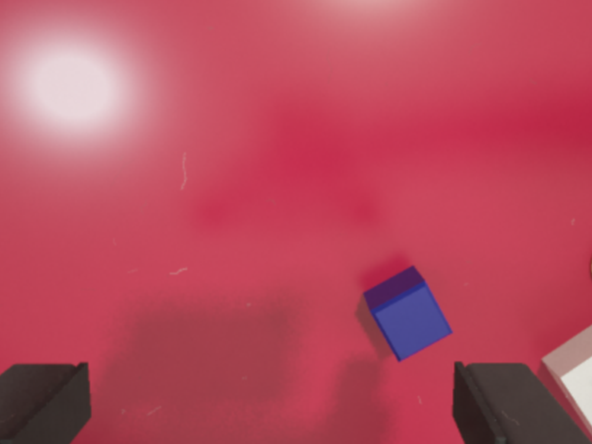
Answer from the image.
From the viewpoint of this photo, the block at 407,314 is 17.8cm away.
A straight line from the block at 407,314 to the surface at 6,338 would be 14.8cm long.
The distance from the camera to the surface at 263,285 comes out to 20.0cm.
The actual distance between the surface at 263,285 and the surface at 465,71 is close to 10.9cm.
